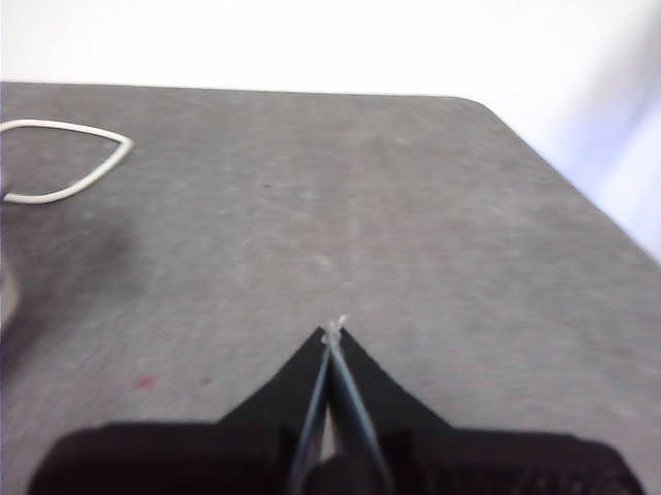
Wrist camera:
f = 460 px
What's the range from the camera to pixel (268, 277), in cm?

38.9

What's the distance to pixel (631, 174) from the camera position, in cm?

84.6

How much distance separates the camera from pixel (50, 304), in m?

0.341

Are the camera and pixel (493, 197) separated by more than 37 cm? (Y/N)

Y

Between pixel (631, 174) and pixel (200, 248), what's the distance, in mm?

794

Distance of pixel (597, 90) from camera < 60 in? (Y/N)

Y

